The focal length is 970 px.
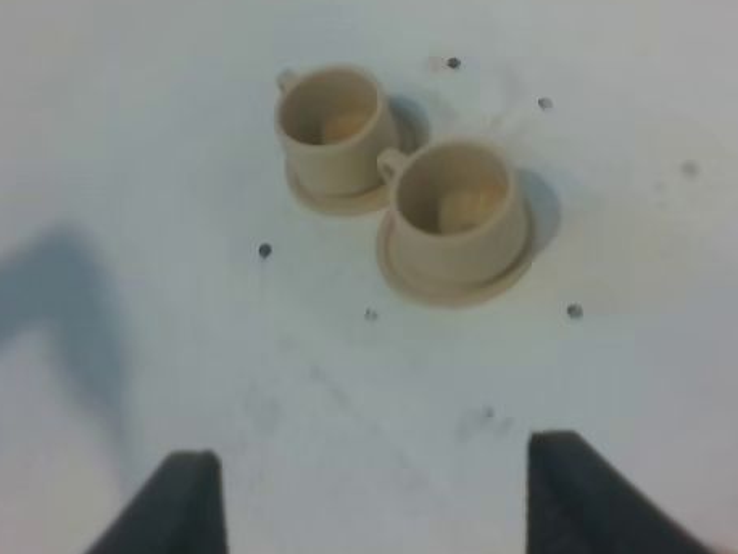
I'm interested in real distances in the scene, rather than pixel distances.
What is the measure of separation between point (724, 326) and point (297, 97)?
207 mm

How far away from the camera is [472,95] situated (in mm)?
488

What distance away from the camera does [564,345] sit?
0.40 metres

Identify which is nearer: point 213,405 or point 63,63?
point 213,405

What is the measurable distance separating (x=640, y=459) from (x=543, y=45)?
0.22 metres

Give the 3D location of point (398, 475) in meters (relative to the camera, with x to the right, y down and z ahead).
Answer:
(0.012, 0.079, 0.391)

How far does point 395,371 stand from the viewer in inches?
16.34

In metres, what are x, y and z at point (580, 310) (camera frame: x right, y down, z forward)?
(0.088, 0.014, 0.410)

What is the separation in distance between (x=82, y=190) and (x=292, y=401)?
188mm

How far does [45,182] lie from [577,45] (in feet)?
0.96

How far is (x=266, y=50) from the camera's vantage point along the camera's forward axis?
0.55 m

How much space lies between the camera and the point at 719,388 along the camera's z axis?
0.38 metres

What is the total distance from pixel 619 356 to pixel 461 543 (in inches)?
3.83

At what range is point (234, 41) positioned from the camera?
558 mm

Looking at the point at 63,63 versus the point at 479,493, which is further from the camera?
the point at 63,63

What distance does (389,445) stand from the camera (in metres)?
0.40

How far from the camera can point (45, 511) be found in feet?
1.38

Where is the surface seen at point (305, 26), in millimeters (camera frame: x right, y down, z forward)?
(-36, -143, 549)

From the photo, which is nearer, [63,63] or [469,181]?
[469,181]

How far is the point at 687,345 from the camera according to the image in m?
0.39

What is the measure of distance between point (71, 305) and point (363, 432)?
0.565ft
